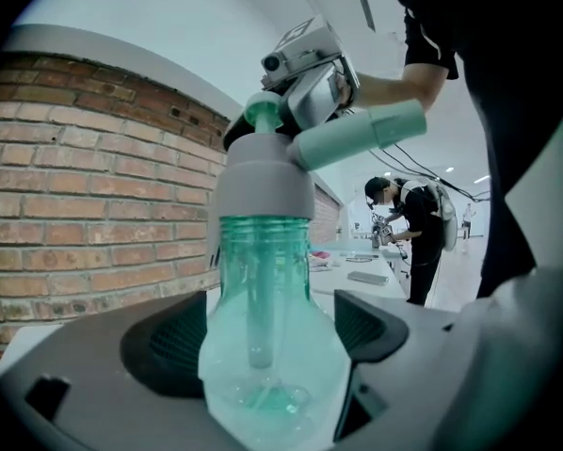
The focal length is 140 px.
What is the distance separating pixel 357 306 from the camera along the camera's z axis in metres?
0.06

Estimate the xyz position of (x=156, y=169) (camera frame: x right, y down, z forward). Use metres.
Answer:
(-0.357, -0.164, 0.308)

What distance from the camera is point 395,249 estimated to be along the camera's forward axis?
1.12m

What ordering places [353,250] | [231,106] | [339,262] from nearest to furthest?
[231,106], [339,262], [353,250]

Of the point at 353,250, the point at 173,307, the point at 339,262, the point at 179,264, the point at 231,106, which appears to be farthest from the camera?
the point at 353,250

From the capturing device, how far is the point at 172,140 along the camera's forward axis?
339mm

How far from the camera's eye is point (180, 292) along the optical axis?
354 millimetres

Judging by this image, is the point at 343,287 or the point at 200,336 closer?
the point at 200,336

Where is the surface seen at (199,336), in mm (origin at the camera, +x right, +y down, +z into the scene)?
(-48, 67, 64)

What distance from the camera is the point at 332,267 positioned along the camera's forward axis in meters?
0.69

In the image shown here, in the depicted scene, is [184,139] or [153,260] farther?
[184,139]

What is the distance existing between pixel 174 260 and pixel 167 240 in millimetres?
63

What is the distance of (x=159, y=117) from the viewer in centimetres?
28.7

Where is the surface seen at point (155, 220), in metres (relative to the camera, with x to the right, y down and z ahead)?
(-0.347, -0.013, 0.312)

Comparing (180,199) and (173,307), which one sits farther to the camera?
(180,199)

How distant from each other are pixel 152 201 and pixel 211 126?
37.4cm

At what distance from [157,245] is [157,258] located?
1.46 inches

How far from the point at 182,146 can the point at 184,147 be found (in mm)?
10

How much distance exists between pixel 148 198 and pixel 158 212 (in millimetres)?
49

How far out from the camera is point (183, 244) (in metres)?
0.38

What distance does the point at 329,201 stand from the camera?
221.0cm

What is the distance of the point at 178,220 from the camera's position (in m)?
0.37

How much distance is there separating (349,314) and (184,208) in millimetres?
481
